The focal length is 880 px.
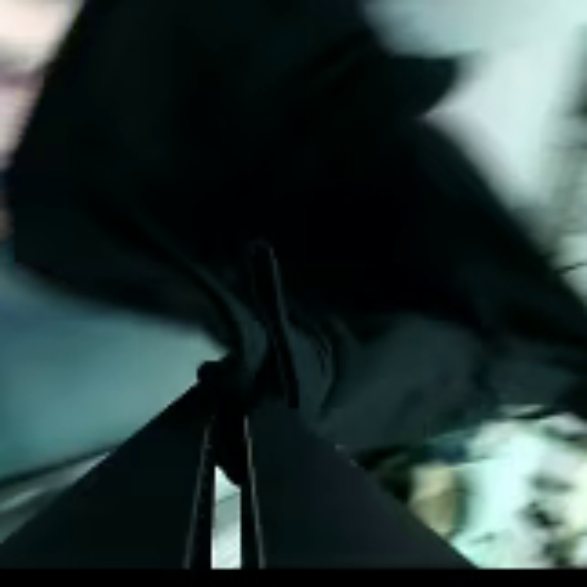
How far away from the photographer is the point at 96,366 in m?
0.53

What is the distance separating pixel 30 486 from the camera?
0.51 meters

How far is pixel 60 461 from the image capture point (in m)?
0.52

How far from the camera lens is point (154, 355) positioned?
1.871ft

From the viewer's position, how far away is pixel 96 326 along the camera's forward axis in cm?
51.4

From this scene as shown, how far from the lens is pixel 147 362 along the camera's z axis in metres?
0.57

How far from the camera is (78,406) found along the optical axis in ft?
1.72

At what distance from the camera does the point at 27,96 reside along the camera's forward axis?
42.0cm
